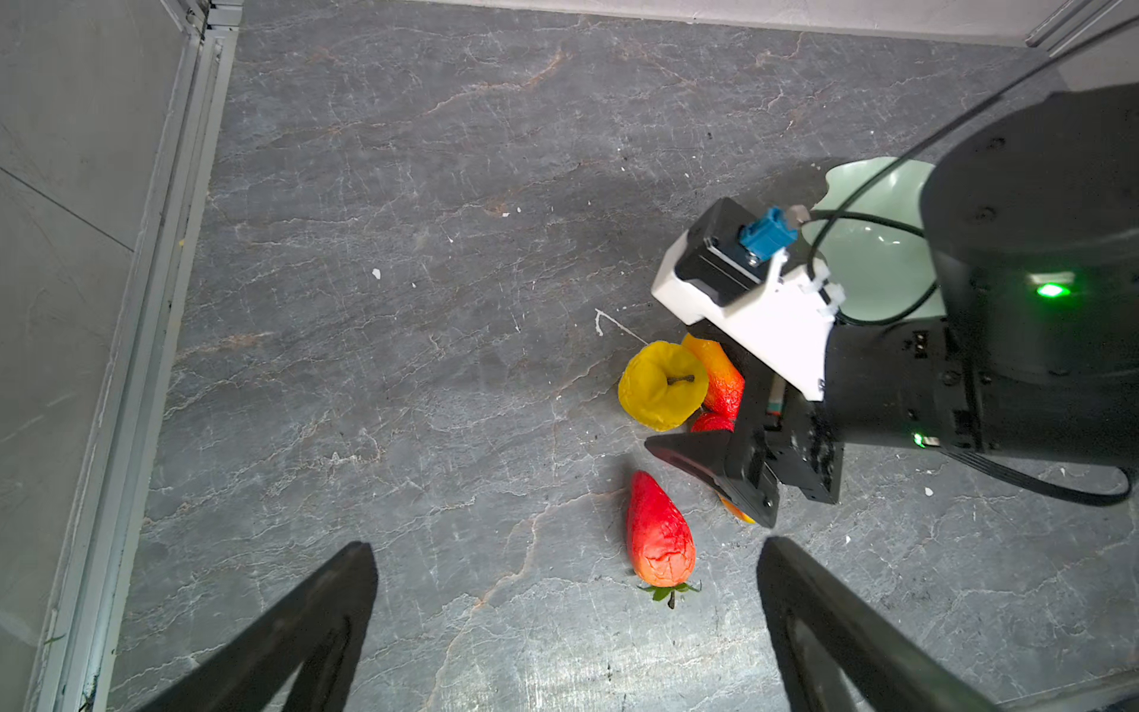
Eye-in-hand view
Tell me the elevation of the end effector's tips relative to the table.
0.233 m
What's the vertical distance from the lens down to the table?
0.338 m
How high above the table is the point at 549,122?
0.000 m
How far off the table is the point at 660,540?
0.046 m
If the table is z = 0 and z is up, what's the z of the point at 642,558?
0.043 m
